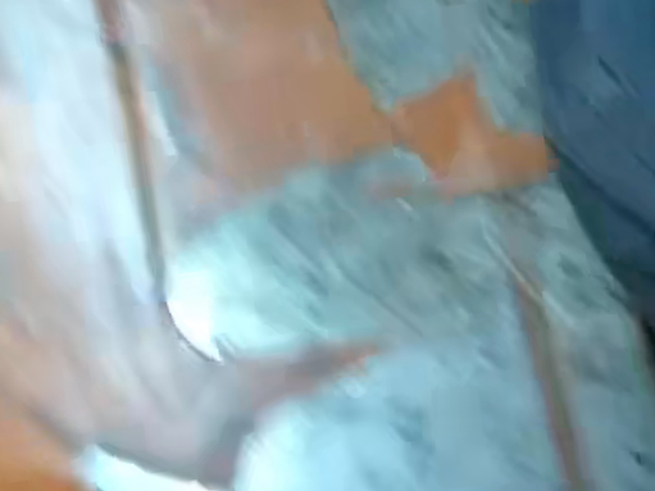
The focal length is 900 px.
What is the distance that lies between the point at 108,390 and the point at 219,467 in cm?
6.9

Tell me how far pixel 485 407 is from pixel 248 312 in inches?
5.19

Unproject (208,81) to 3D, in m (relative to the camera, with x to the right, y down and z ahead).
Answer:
(-0.065, -0.090, 0.486)

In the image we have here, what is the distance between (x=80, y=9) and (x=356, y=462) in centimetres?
28.3

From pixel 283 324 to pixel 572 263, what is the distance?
0.515 feet

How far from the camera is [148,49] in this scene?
0.486 meters

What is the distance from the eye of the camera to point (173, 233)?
1.538 feet

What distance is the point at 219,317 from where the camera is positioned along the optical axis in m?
0.468

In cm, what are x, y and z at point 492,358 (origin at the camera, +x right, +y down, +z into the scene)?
(8.6, 5.8, 47.1)

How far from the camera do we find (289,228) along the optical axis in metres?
0.477

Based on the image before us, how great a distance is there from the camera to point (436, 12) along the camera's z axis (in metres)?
0.499

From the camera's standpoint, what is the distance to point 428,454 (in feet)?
1.506

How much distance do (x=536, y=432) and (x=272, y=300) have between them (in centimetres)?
15.2

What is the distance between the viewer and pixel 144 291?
0.465 metres

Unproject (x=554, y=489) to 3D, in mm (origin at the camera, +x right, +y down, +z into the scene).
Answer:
(114, 123, 459)

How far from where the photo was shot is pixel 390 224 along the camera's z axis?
0.482m

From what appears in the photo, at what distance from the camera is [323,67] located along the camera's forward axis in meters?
0.492
